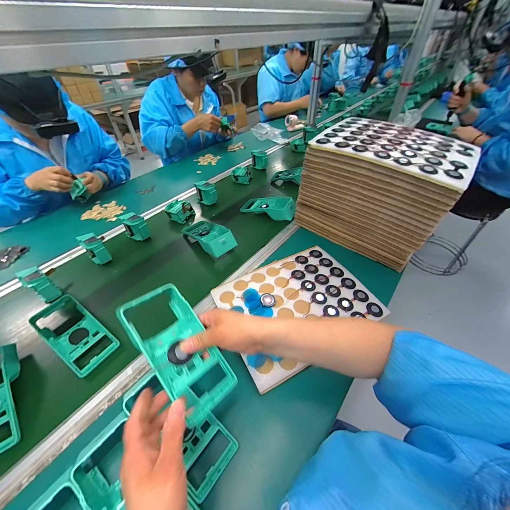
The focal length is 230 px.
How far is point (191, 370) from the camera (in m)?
0.295
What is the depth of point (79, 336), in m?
0.444
